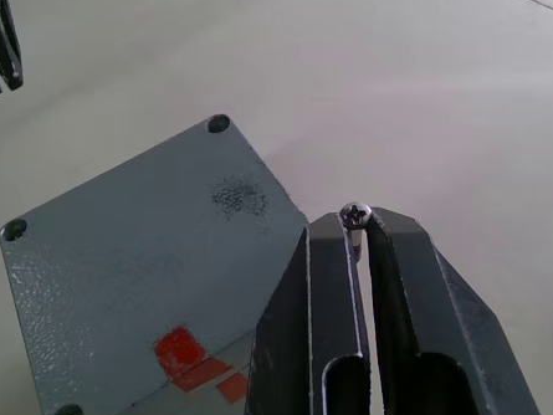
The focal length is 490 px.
**closer one? the surface at (334, 254) / the surface at (114, 360)
[1] the surface at (334, 254)
[2] the surface at (114, 360)**
[1]

**Please report the distance between the lens and the small silver screw @ (357, 215).
[1] 3 in
[2] 4 in**
[2]

**Going by depth from the camera, is the surface at (328, 157) the nearer one relative to the surface at (70, 347)?
[1] Yes
[2] No**
[2]

